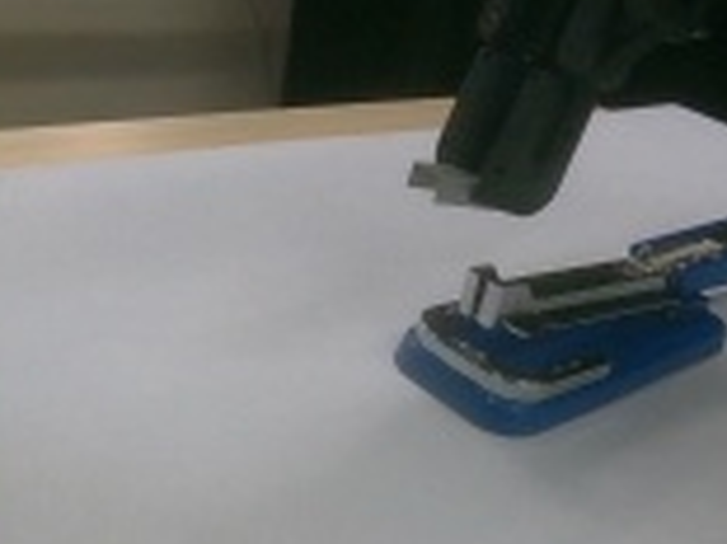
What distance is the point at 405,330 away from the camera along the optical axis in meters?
0.358

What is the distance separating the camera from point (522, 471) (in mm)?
294

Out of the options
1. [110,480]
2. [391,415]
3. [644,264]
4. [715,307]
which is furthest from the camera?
[715,307]

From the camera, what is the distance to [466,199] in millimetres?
290

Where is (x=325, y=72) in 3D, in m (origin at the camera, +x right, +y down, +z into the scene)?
(-0.059, -0.307, 1.601)

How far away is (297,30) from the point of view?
5.266 ft

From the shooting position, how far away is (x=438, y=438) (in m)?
0.301

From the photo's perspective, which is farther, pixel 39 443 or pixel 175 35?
pixel 175 35

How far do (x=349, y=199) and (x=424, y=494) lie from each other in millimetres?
208

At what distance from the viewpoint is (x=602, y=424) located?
1.068 feet

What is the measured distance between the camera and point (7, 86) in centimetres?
152.6

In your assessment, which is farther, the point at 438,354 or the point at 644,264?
the point at 644,264

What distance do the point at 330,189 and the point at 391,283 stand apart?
92 millimetres

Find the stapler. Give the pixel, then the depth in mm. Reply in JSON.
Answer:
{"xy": [593, 340], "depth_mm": 343}

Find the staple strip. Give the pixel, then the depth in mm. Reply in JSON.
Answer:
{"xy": [438, 185], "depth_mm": 288}

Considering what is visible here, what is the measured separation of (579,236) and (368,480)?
0.228 meters

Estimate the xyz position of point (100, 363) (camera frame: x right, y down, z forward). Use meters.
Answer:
(-0.079, 0.028, 0.304)

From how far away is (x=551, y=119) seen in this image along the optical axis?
286 millimetres

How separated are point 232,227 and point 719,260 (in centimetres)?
18.9
